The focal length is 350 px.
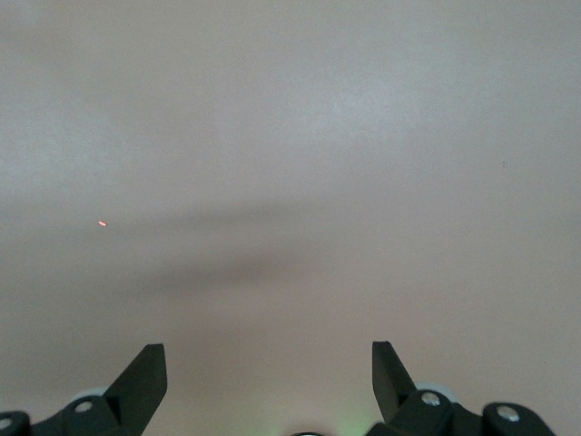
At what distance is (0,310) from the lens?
2.195ft

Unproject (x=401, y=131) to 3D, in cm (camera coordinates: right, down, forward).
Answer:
(18.0, -14.6, 58.1)

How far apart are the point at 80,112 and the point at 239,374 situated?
55.5 cm

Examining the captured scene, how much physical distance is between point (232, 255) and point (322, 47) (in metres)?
0.38

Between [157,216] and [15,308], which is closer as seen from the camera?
[157,216]

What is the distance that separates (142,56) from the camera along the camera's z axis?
0.57 m

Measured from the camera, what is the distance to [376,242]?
61.9 cm

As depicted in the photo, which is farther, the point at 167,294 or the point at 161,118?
the point at 167,294

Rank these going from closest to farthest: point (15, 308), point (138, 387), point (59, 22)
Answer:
point (138, 387) → point (59, 22) → point (15, 308)

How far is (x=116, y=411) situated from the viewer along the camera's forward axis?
0.375 feet

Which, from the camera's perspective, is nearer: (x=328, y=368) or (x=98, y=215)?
(x=98, y=215)

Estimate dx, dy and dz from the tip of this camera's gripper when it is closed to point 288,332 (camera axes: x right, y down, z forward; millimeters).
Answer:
(2, 153, 495)

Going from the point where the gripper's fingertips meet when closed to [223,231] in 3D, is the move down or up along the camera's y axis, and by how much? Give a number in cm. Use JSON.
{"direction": "up", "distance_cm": 3.9}

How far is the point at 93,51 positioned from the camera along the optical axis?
0.57 meters

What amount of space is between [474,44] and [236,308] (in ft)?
1.97

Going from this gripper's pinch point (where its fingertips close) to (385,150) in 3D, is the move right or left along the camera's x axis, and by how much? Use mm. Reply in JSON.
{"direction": "right", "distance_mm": 166}

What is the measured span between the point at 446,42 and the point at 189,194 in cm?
49.0

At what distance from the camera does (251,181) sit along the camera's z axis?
1.987 feet

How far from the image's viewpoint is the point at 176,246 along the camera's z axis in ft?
2.08

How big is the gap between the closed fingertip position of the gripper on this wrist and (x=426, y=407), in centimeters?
8.0

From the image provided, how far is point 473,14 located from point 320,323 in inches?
22.58

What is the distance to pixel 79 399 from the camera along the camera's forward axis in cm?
10.9

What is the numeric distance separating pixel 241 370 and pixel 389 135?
1.683 ft

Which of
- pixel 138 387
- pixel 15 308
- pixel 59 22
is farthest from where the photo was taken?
pixel 15 308

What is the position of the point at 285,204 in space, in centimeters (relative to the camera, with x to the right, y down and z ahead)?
(-1.3, -2.5, 61.2)

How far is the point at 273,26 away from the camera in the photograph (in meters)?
0.56

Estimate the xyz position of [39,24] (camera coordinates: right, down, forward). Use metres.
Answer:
(-0.412, -0.317, 0.567)
